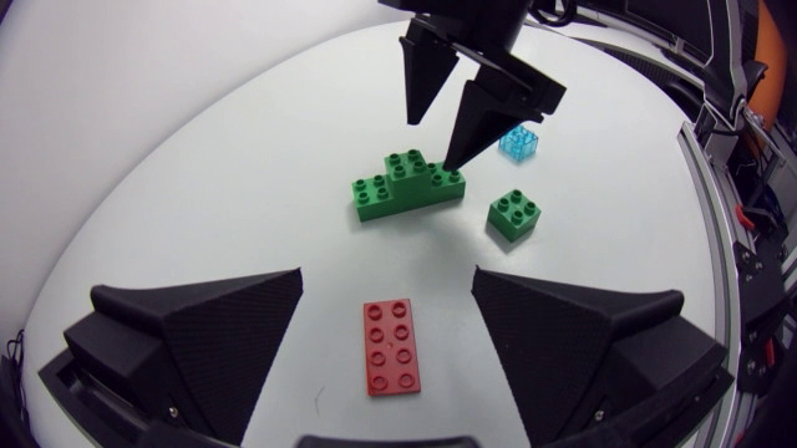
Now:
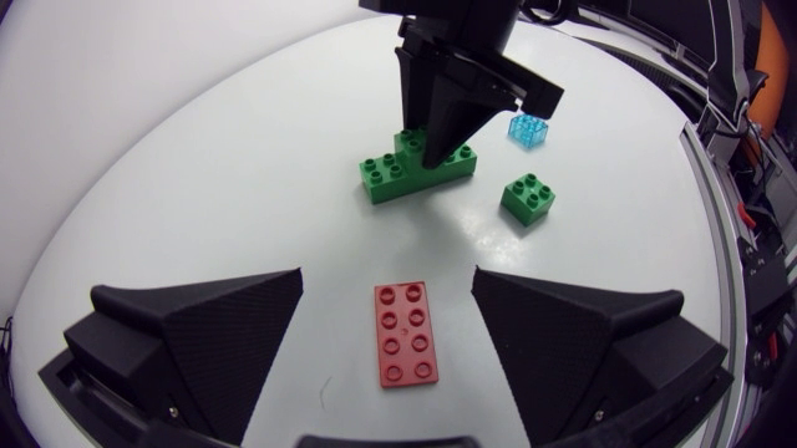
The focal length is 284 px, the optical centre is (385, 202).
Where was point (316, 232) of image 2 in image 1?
[311, 250]
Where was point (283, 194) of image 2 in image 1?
[280, 214]
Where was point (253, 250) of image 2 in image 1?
[253, 268]
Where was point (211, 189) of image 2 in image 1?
[213, 208]
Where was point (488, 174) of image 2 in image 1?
[477, 192]
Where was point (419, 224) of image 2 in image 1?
[405, 244]
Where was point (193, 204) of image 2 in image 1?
[197, 223]
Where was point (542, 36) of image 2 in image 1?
[542, 39]
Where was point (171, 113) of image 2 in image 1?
[173, 129]
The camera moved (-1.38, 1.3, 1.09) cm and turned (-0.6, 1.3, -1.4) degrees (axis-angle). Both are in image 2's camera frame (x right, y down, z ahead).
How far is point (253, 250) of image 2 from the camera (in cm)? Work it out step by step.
Match in image 1: (253, 268)
Lens distortion: too large to triangulate
Depth ≈ 20.6 cm
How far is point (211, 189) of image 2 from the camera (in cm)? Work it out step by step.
Match in image 1: (213, 208)
Lens distortion: too large to triangulate
Depth ≈ 26.0 cm
